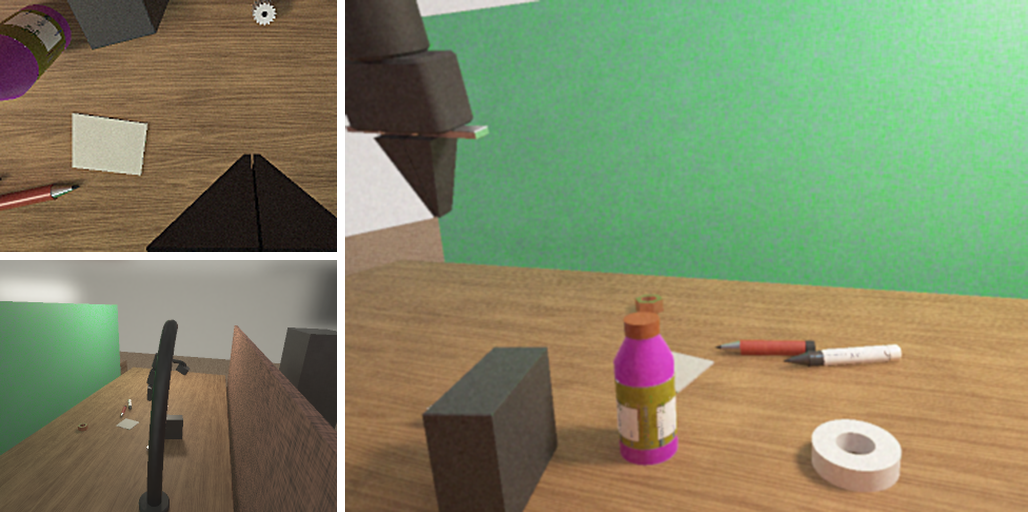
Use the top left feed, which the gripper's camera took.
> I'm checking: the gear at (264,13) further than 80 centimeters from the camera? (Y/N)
N
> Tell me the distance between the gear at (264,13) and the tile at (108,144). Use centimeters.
~23.7 centimeters
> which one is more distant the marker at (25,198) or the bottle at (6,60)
the marker
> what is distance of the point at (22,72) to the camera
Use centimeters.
Around 28.4 centimeters.
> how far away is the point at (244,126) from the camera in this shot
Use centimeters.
Maybe 40.4 centimeters.
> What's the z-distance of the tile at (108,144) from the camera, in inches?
Depth: 17.2 inches.
